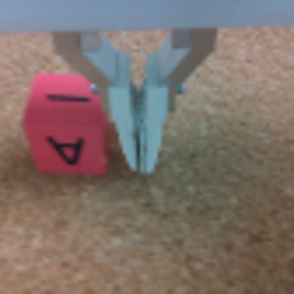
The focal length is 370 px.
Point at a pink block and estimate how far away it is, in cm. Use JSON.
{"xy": [64, 124], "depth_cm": 16.2}
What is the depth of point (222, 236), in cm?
17.1
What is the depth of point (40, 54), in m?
0.25
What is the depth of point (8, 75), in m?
0.23
